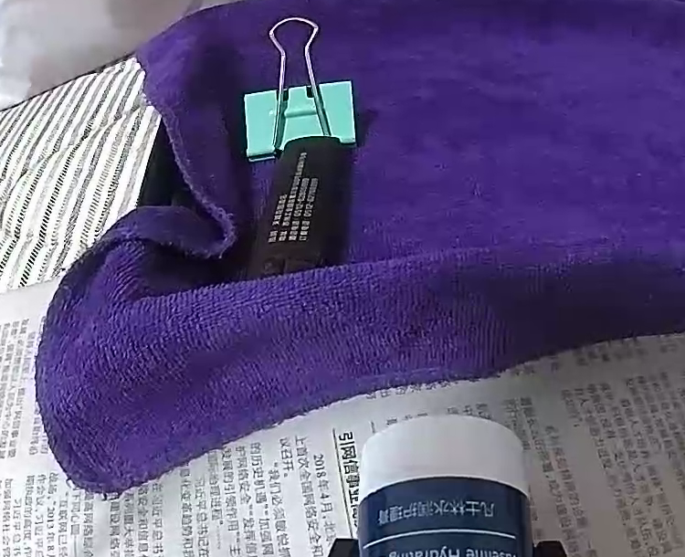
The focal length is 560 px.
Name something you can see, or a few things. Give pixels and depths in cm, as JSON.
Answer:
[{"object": "green binder clip", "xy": [299, 112], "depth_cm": 20.8}, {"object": "black pen-like stick", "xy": [296, 208], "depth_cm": 17.1}]

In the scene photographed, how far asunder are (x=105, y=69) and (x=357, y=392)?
29.2cm

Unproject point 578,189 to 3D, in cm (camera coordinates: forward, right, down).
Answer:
(18.9, 8.3, -3.5)

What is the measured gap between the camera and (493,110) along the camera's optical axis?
0.743 feet

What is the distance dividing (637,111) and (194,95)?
0.19 metres

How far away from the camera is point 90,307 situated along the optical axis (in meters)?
0.13

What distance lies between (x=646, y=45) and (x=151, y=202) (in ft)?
0.90

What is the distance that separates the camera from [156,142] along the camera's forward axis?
178 mm

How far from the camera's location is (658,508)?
0.11 meters

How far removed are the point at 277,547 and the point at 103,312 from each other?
0.226 ft

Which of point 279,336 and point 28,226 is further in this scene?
point 28,226

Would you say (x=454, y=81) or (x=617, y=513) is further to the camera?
(x=454, y=81)

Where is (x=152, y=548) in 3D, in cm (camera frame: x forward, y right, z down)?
(12.1, -5.0, 6.2)

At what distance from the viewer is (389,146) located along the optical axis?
8.31 inches

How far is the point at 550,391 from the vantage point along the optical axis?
0.14 m

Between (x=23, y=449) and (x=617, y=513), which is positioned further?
(x=23, y=449)

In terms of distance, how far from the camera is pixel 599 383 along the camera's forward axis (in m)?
0.14

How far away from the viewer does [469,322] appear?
132 mm
